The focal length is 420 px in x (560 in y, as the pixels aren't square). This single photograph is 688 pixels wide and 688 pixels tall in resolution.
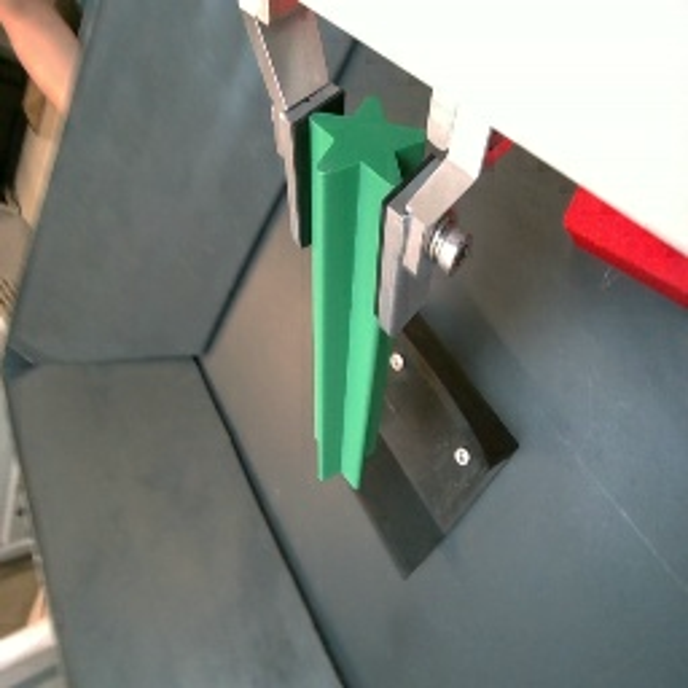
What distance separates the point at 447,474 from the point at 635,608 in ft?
0.42

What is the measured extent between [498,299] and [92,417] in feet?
1.46

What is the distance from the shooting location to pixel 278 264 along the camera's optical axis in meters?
0.44

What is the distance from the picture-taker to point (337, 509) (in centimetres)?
38.9

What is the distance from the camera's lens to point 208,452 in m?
0.46

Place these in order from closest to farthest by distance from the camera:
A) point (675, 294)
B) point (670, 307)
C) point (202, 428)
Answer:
point (675, 294) < point (670, 307) < point (202, 428)

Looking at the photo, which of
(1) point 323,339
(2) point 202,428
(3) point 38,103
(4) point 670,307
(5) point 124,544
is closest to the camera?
(1) point 323,339

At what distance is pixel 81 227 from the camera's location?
0.46 m

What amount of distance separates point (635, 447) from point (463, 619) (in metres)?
0.15

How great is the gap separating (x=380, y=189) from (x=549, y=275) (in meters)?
0.21

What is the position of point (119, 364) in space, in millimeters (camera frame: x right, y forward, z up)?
(-267, 513, -19)

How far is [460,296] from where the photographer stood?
325 millimetres

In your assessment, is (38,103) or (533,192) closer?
(533,192)

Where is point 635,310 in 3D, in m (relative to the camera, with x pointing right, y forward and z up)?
(0.187, 0.259, 0.016)

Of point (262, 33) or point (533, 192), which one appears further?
point (533, 192)

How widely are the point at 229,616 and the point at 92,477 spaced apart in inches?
7.62

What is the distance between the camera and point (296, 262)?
42.4cm

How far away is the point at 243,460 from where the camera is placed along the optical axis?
465mm

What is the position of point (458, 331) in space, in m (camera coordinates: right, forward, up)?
(0.095, 0.325, 0.007)

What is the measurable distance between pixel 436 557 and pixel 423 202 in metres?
0.28

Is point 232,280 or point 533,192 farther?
point 232,280

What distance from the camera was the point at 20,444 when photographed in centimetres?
46.7

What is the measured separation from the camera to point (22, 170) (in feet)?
9.02
